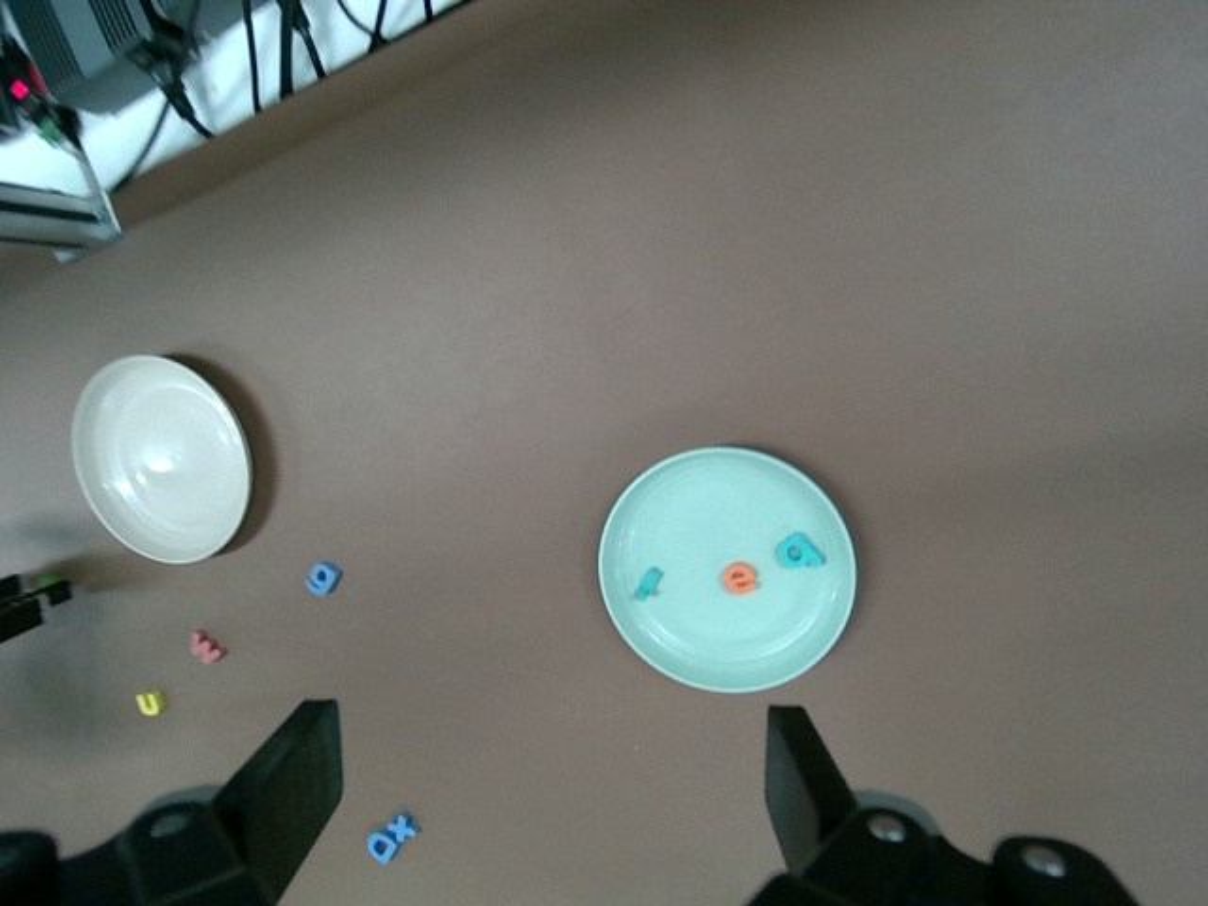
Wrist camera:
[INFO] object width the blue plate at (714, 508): 19.9 cm
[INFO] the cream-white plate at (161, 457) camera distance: 69.9 cm
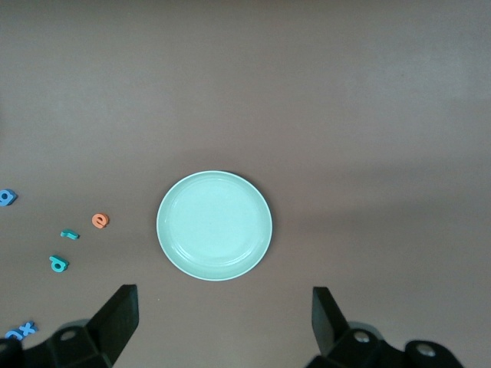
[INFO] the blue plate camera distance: 52.8 cm
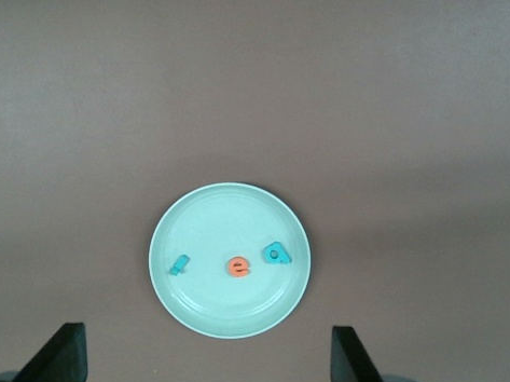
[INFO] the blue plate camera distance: 52.5 cm
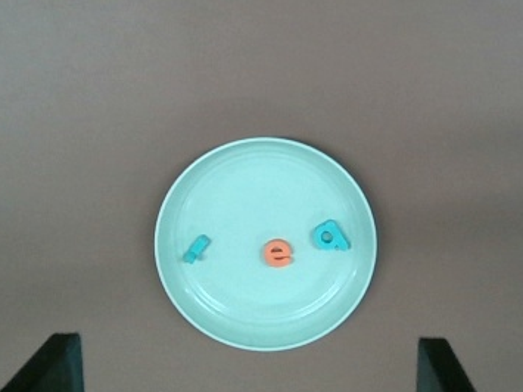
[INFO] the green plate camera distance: 52.2 cm
